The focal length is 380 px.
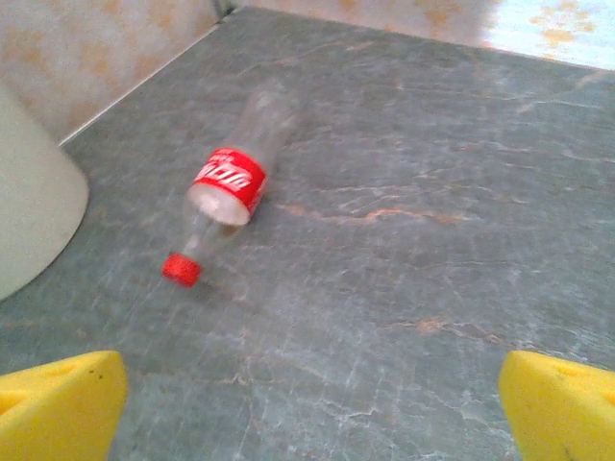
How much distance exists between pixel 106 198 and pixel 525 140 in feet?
1.517

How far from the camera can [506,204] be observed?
1.069 ft

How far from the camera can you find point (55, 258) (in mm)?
404

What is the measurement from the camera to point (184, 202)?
413 mm

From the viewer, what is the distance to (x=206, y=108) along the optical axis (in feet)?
1.665

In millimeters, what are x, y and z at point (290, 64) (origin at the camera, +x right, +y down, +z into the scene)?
(-29, -228, 524)

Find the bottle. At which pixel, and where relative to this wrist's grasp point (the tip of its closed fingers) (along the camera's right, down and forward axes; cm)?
(226, 192), offset (-7.6, -6.6, 24.0)

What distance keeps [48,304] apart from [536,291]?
0.441 meters

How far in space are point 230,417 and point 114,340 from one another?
13.5 centimetres

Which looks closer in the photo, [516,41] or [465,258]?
[465,258]

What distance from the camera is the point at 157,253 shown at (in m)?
0.379

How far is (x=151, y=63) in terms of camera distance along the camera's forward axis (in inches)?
26.49

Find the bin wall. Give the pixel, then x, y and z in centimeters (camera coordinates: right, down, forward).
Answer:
(29, 211), at (-27.8, -1.5, 36.7)

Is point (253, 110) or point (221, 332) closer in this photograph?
point (221, 332)

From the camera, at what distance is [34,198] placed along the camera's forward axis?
37.1cm

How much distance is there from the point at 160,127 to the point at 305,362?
379 mm

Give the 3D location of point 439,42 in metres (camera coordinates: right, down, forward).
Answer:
(0.165, -0.238, 0.480)

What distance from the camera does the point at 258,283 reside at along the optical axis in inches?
13.14

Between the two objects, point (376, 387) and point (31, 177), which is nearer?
point (376, 387)
